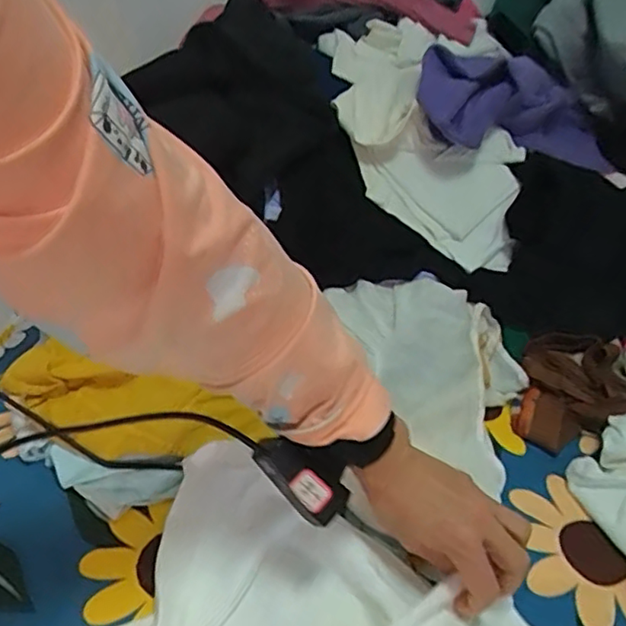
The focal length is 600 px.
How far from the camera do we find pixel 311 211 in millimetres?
661

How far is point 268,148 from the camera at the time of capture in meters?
0.666

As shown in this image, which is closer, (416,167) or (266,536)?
(266,536)

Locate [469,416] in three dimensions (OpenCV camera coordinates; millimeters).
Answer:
(160, 105, 609)

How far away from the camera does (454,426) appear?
59.9 centimetres

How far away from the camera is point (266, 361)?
35.1 cm

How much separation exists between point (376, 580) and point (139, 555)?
0.663ft

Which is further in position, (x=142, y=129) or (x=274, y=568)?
(x=274, y=568)

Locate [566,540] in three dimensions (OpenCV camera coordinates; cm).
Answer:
(23.3, 20.9, 54.8)

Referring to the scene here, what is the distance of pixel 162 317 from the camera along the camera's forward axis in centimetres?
30.2

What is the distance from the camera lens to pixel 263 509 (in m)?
0.503

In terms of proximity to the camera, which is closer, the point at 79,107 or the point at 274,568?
the point at 79,107

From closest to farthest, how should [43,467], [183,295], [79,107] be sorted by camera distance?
[79,107] → [183,295] → [43,467]

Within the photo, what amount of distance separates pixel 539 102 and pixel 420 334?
1.254ft

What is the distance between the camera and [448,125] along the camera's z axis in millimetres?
721

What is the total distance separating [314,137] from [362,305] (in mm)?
196

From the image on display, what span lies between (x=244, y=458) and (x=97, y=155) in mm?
335

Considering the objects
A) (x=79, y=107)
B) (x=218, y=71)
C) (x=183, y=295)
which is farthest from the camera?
(x=218, y=71)

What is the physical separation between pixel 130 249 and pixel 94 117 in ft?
0.207

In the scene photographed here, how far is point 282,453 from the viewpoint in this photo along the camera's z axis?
1.322ft

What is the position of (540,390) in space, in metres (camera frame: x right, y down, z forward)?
(0.262, 0.089, 0.688)

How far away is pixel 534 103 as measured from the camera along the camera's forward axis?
2.585ft

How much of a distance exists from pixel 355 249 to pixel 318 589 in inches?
14.37
